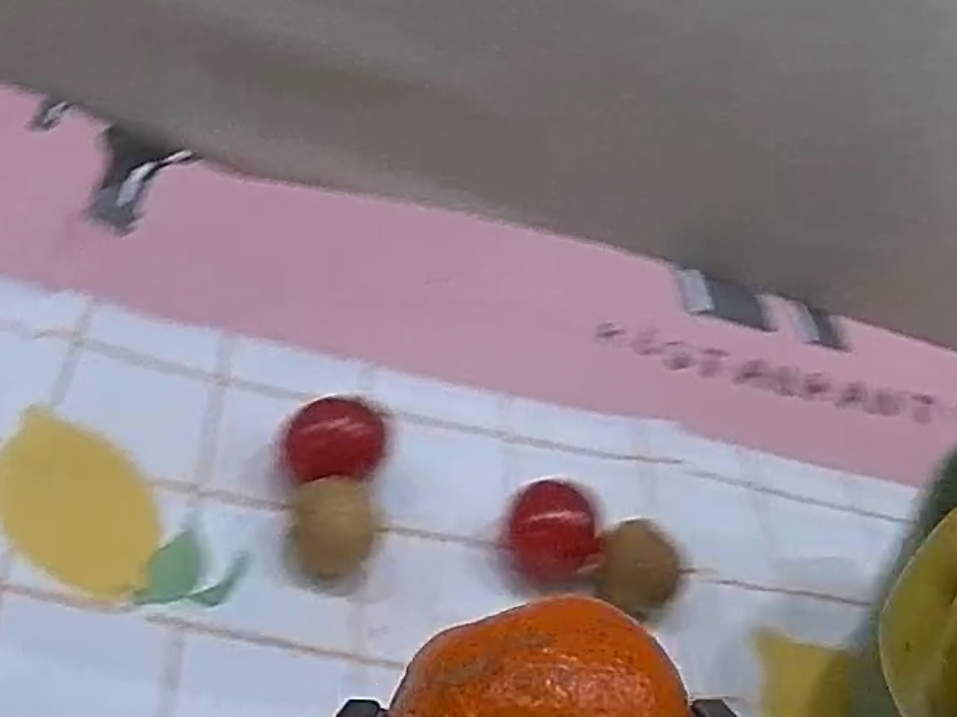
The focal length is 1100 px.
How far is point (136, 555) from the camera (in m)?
0.282
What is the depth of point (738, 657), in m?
0.337
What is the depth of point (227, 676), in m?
0.270
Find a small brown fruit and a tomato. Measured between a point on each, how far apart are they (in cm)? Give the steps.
Small brown fruit: at (334, 524), depth ≈ 29.3 cm
Tomato: at (334, 438), depth ≈ 31.0 cm
Difference in the image plane ≈ 2.4 cm
Depth difference = 31.0 − 29.3 = 1.7 cm
Straight-line distance = √(difference in the image plane² + depth difference²) = √(2.4² + 1.7²) = 2.9 cm
